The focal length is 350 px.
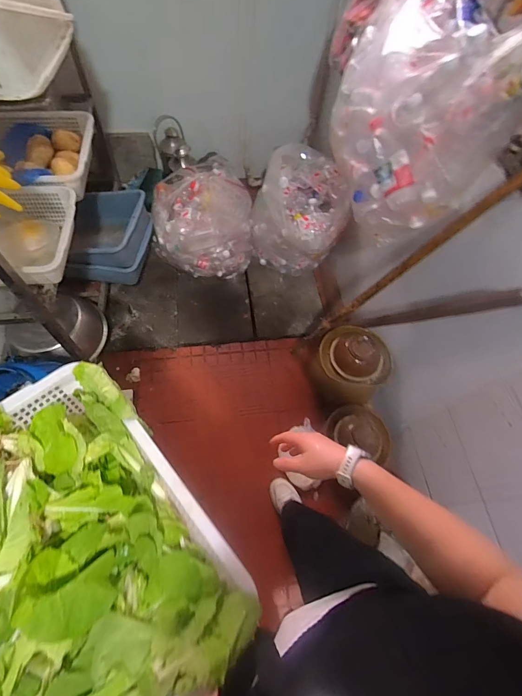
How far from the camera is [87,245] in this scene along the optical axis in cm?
167.5

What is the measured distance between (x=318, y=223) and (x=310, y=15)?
1.008 m

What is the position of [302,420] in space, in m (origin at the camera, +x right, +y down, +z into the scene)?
(0.180, 0.315, 1.553)

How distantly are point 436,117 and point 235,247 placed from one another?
113.1 centimetres

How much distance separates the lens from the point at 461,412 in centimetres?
107.9

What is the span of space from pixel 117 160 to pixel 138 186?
0.297m

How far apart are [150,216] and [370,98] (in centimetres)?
113.9

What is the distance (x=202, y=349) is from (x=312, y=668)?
139.3cm

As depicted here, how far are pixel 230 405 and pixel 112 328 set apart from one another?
71.7 cm

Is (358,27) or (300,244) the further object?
(300,244)

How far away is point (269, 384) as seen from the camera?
166.5 centimetres

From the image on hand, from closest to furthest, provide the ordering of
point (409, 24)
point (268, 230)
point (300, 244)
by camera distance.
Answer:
point (409, 24) → point (300, 244) → point (268, 230)

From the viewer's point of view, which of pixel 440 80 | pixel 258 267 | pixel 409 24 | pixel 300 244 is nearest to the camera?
pixel 440 80

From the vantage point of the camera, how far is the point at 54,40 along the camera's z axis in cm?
83.2

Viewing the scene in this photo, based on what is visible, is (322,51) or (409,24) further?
(322,51)

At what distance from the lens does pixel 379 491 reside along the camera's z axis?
450mm

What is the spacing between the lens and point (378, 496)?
451mm

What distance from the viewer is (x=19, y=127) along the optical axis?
125.2 centimetres

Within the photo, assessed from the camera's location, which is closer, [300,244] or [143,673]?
[143,673]

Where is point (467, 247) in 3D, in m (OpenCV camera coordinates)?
(0.600, -0.295, 1.022)

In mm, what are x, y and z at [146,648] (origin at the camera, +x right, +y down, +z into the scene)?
(-152, 394, 469)

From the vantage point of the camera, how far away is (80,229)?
164.7cm

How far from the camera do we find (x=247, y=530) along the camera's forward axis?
4.576 ft
